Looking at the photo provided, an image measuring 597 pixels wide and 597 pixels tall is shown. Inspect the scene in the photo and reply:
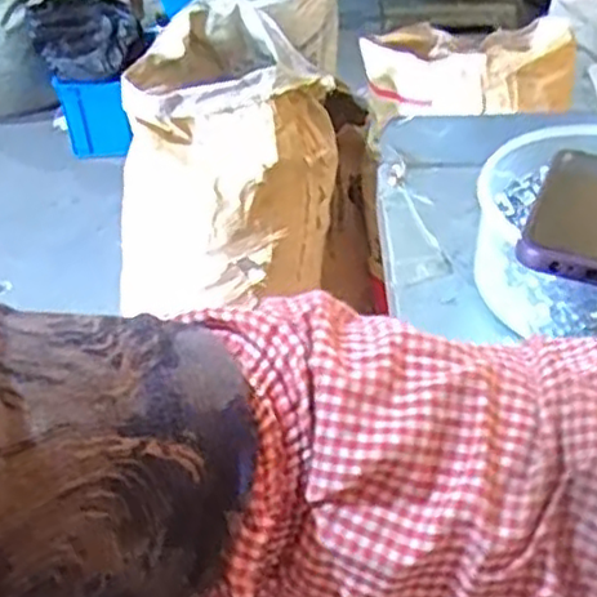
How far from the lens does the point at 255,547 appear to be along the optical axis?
249mm

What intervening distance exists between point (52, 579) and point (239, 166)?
103.8 cm

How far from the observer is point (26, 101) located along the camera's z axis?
7.819 feet

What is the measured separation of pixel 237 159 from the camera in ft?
3.98

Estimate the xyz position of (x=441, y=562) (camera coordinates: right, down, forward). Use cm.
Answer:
(4.5, 8.3, 25.7)

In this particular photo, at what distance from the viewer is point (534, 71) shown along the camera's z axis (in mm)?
1247

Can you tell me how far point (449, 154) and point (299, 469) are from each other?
39.7 cm

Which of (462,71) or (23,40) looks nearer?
(462,71)

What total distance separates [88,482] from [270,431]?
0.214ft

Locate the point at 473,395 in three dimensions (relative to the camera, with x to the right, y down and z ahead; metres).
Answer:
(0.056, 0.031, 0.265)

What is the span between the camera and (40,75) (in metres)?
2.26

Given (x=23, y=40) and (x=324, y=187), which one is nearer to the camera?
(x=324, y=187)

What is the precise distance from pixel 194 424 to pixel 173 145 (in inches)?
41.36

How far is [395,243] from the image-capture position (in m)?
0.54

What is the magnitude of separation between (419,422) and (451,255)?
289 millimetres

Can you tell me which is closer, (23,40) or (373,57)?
(373,57)

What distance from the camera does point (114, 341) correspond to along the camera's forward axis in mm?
240

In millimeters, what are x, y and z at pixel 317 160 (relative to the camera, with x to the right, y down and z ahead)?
(30, -210, 1273)

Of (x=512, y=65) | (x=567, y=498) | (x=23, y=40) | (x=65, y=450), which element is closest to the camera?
(x=65, y=450)

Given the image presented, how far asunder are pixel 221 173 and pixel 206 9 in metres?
0.37

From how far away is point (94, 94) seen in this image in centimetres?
225.2

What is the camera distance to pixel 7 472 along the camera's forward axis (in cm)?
19.7

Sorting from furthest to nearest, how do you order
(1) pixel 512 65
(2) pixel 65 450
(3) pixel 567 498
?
(1) pixel 512 65, (3) pixel 567 498, (2) pixel 65 450
